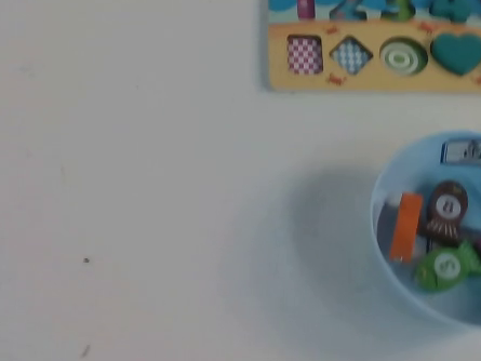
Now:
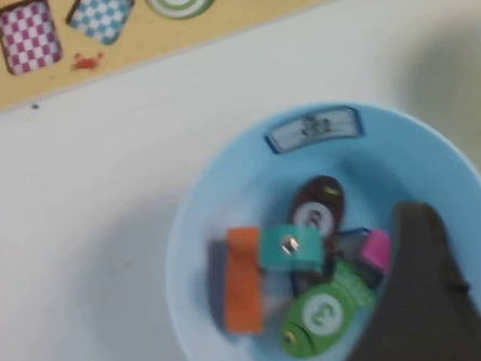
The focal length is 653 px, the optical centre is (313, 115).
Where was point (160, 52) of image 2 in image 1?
[380, 89]
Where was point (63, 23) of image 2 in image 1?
[328, 54]
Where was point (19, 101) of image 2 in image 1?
[290, 88]
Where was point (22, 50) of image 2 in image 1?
[296, 61]
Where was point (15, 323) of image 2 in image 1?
[255, 210]
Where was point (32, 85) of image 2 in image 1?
[299, 82]
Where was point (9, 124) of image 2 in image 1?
[281, 99]
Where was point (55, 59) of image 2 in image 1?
[315, 73]
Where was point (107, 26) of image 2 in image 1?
[351, 65]
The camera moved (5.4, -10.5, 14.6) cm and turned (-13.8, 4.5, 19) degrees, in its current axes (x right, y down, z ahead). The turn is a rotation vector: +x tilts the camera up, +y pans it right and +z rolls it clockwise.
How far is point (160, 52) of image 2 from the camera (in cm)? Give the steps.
Same point in image 1: (380, 89)
Lens distortion: small
Corrected for the turn = (380, 89) rotated by (13.8, -4.5, -19) degrees = (292, -83)
Shift in y = -83 - 52 = -135 px
Pixels from centre = -83 - 115 = -198 px
Depth = (focal length * move down - pixels from centre * move ahead) / shift = (653 * (-10.5) - (-198) * 14.6) / (-135) = (-6856.5 - (-2890.8)) / (-135) = -3965.7 / (-135) = 29.4 cm
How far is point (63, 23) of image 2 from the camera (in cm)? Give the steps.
Same point in image 1: (328, 54)
Lens distortion: small
Corrected for the turn = (328, 54) rotated by (13.8, -4.5, -19) degrees = (228, -102)
Shift in x = 228 - 63 = 165 px
Pixels from centre = 228 - 313 = -85 px
Depth = (focal length * move right - pixels from centre * move ahead) / shift = (653 * 5.4 - (-85) * 14.6) / 165 = (3526.2 - (-1241)) / 165 = 4767.2 / 165 = 28.9 cm
